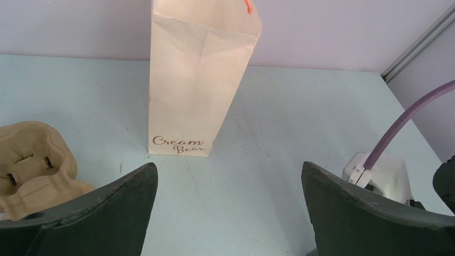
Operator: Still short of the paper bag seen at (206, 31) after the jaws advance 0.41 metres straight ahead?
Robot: No.
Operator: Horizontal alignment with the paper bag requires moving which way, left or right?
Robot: Left.
